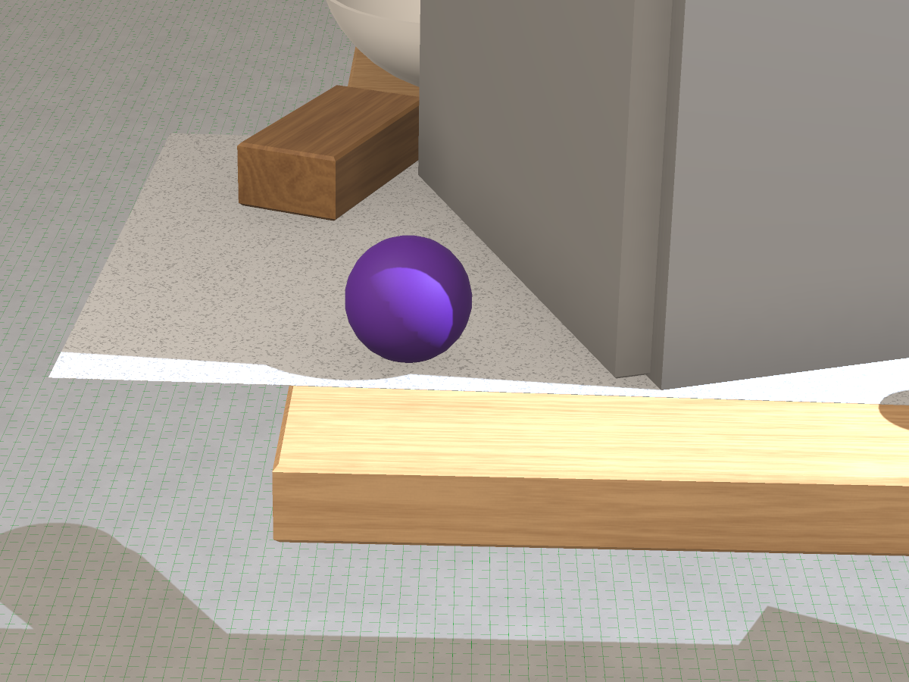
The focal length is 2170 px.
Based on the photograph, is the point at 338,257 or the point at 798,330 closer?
the point at 798,330

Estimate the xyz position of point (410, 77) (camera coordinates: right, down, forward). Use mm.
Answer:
(-23, -134, 1103)

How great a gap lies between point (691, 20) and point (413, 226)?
9.21 inches

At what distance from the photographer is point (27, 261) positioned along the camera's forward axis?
3107 millimetres

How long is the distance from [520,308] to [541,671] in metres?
1.326

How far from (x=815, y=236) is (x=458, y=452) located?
0.156 metres

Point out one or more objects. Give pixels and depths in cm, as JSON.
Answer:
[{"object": "ball", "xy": [408, 298], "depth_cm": 77.6}]

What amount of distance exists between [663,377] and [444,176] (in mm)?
205

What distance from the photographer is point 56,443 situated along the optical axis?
2.575 meters

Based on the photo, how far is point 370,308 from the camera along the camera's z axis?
780 millimetres

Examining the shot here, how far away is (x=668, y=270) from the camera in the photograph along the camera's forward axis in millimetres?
767

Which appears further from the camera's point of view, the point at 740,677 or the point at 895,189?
the point at 740,677

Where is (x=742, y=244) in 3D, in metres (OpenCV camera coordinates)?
(0.103, -0.034, 0.773)

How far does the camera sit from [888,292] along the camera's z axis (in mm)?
802

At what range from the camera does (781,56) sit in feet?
2.456

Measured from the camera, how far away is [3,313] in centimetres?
293.3

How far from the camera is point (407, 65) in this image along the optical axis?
1.089m

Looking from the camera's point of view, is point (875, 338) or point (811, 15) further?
point (875, 338)
